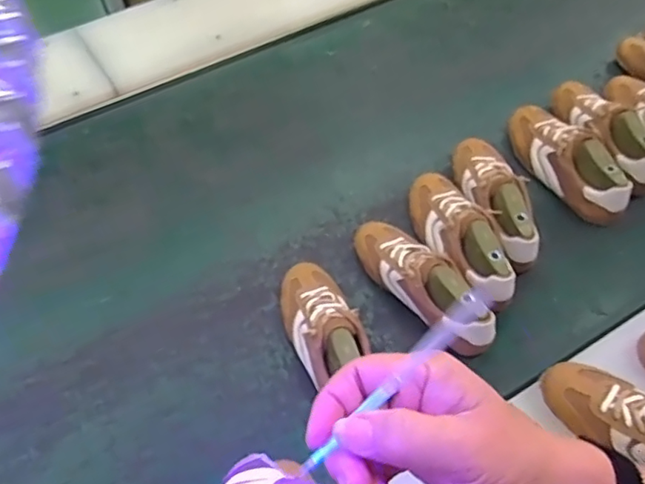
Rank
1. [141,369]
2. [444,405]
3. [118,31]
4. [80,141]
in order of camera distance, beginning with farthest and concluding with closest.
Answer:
[118,31] > [80,141] > [141,369] > [444,405]

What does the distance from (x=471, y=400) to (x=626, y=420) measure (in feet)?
1.40

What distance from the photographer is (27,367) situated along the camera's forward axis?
30.17 inches

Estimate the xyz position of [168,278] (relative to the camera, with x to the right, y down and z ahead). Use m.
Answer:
(-0.233, 0.057, 0.857)

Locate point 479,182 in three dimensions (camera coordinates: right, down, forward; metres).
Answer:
(0.242, -0.088, 0.888)

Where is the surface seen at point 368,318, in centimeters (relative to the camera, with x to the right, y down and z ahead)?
(6.7, 11.4, 82.5)

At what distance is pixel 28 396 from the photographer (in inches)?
29.15

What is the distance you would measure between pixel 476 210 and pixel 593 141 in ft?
0.76

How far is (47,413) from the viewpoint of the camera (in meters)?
0.73

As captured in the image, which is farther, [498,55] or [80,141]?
[498,55]

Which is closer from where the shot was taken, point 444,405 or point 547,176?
point 444,405

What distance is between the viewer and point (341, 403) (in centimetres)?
26.8

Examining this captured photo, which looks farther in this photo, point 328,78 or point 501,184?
point 328,78

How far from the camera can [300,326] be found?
0.76 m

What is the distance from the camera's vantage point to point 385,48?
1222mm

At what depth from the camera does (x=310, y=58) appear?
1.26m

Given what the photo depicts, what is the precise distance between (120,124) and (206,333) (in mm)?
510

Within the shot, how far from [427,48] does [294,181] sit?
46.0 cm

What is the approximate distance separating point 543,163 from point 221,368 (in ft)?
2.02

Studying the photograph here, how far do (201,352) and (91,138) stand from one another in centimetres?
52.5

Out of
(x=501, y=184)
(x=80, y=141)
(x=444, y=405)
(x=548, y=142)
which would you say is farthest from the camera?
(x=80, y=141)

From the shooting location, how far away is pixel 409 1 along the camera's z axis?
132.3cm

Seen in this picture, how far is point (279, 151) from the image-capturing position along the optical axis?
3.330ft
